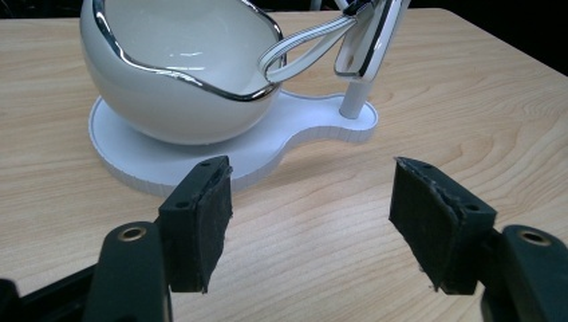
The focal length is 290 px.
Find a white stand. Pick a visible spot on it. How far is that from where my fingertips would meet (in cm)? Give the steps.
Where the fingertips would meet: at (308, 180), depth ≈ 11.4 cm
White stand: at (150, 164), depth ≈ 21.2 cm
Forward = object depth − fingertip depth = 21.2 − 11.4 = 9.8 cm
Right of the fingertips ≈ -10.7 cm
Down from the fingertips ≈ -0.5 cm
Straight-line distance = √(forward² + right² + down²) = √(9.8² + (-10.7)² + (-0.5)²) = 14.5 cm
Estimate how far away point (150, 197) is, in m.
0.209
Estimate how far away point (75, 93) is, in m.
0.271
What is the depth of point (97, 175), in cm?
21.5
